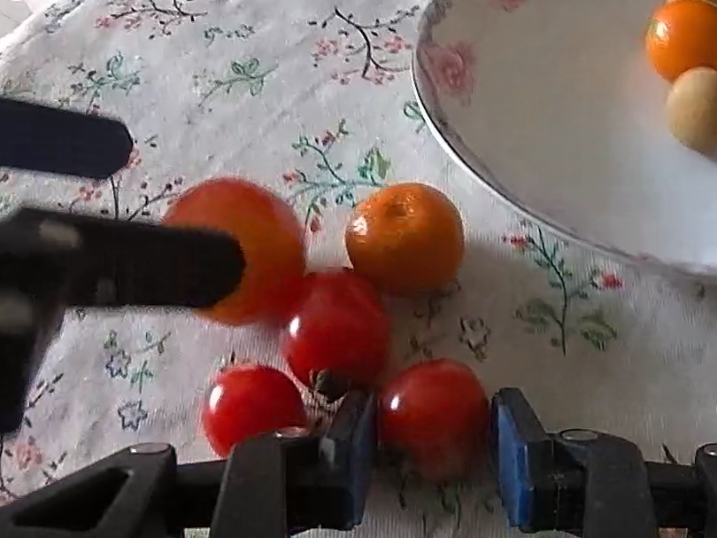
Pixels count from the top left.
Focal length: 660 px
If rows were numbered upward starting from the bottom edge, which of the cherry tomato at column 339, row 328 or the orange at column 408, row 231 would be in a higher-numbered row?

the orange

A snug case is made for the cherry tomato at column 339, row 328 and another for the white flowered plate at column 536, row 83. Which case should the gripper reach for to store the cherry tomato at column 339, row 328, the smaller box or the bigger box?

the smaller box

